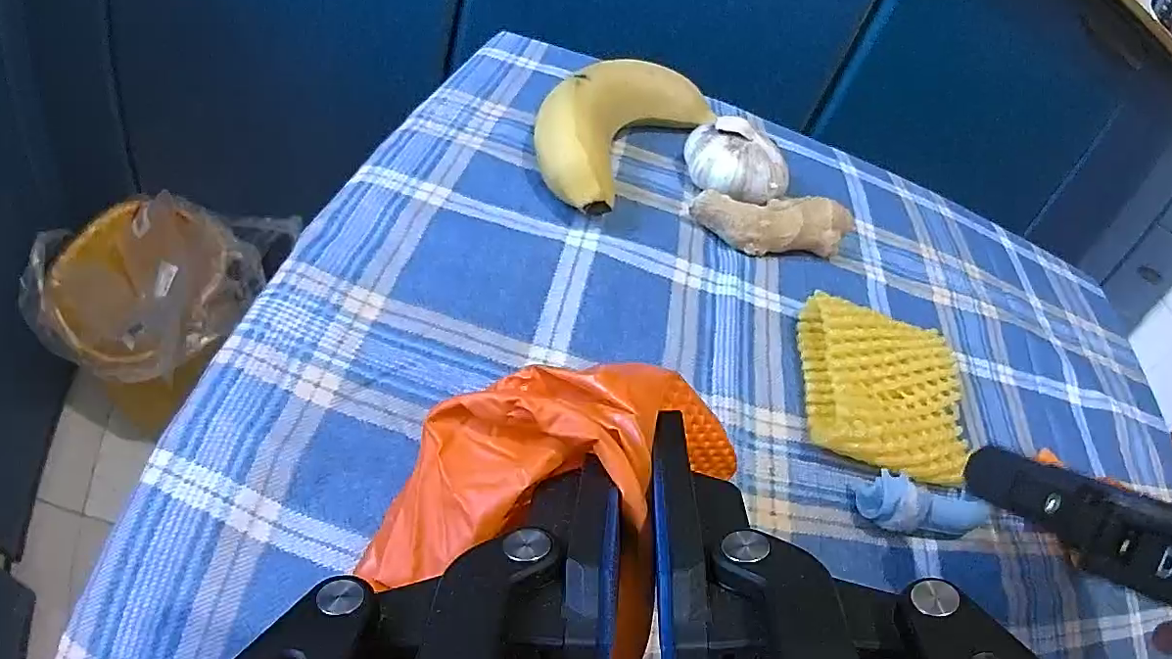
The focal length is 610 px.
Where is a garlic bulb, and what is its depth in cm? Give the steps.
Location: (735, 164)
Opposite edges: (685, 144), (788, 169)
Size in the image = sqrt((788 - 685)^2 + (169 - 144)^2) = 106 px
Real size: about 5.5 cm
Distance from the camera = focal length * real size / size in the image = 610 * 5.5 / 106 = 31.7 cm
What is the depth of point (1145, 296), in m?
1.07
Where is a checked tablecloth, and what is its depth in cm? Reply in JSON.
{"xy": [461, 286], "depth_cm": 21.5}
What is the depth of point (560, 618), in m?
0.07
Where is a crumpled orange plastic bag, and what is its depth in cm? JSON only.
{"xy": [500, 462], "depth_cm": 10.0}
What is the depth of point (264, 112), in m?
0.50
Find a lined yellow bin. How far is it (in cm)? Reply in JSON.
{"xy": [128, 286], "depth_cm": 43.6}
